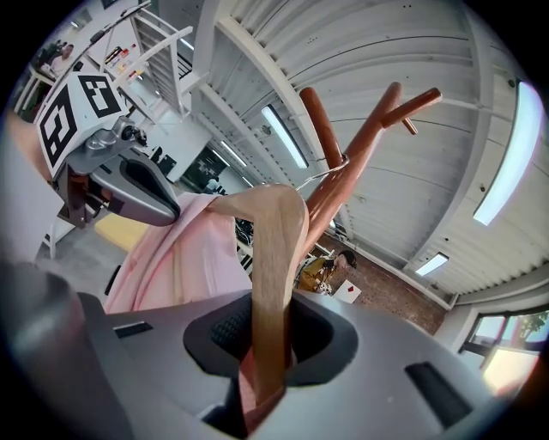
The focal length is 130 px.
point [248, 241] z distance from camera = 2.6 meters.
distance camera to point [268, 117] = 1.6 meters.
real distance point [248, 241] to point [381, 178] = 2.6 meters.
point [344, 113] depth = 1.2 meters.
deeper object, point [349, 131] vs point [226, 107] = Point [226, 107].
